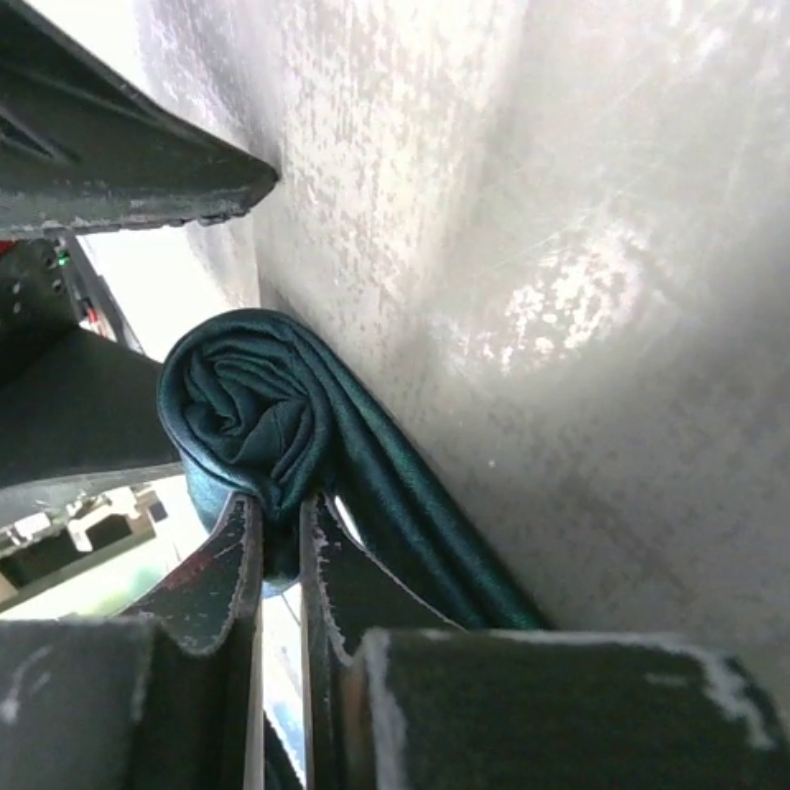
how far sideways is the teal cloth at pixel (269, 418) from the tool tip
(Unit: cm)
0.4 centimetres to the left

